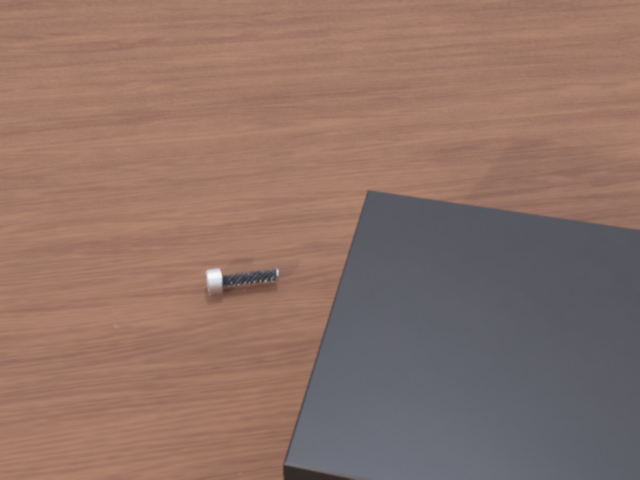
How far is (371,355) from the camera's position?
29.2cm

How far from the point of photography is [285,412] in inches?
15.30

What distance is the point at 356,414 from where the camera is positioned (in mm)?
271

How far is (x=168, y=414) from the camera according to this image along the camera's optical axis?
0.386 metres

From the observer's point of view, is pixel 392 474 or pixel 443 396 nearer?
pixel 392 474

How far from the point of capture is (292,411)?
0.389 meters

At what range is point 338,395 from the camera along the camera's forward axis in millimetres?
277

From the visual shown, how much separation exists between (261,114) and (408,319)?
338 mm

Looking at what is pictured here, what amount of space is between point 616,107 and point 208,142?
0.324 metres

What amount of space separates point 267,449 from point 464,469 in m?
0.139

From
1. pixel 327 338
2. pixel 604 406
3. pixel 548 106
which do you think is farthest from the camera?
pixel 548 106

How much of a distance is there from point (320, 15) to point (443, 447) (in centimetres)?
56.9

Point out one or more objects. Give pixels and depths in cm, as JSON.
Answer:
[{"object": "bolt", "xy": [237, 279], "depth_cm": 44.9}]

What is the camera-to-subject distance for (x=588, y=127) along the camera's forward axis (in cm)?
60.2

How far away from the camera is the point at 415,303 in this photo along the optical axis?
314mm

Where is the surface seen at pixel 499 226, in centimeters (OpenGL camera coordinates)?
(8.1, 0.6, -35.3)

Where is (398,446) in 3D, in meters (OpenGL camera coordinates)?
(0.026, -0.069, -0.261)

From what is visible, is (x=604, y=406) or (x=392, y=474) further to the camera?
(x=604, y=406)
